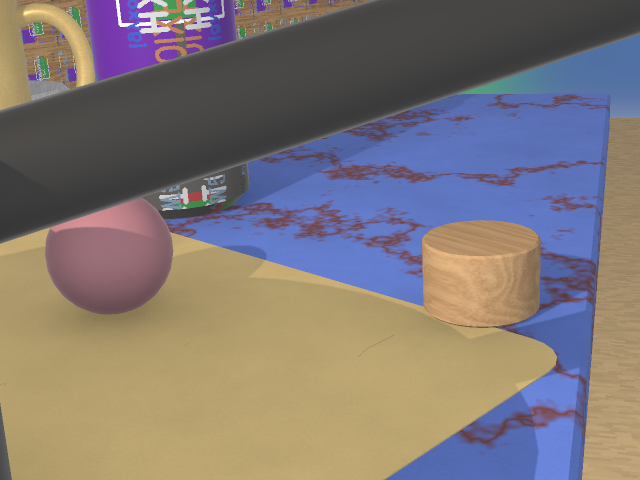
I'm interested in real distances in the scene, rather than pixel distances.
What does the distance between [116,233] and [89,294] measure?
0.022 meters

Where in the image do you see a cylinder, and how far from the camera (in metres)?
(481, 273), 0.292 metres

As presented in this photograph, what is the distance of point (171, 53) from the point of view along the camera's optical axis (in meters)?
0.404

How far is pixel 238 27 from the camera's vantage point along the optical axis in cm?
428.9

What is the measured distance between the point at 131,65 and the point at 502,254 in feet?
0.642

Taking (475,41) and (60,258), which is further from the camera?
(60,258)

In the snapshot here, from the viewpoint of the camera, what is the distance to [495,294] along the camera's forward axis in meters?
0.294

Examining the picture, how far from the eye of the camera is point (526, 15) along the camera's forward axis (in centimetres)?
17.6

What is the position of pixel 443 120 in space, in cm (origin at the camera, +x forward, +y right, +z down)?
(60.9, 7.9, -7.7)

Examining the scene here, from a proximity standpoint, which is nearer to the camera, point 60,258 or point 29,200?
point 29,200

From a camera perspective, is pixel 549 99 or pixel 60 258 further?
pixel 549 99

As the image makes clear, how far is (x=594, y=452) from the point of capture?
5.817 feet

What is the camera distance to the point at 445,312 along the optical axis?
11.89 inches

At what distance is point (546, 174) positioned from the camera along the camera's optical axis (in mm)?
470

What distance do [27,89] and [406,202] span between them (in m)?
0.227

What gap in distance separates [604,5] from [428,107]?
476 millimetres

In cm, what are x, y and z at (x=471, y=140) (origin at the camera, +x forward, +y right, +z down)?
(55.0, 8.8, -5.8)

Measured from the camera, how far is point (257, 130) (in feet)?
0.548
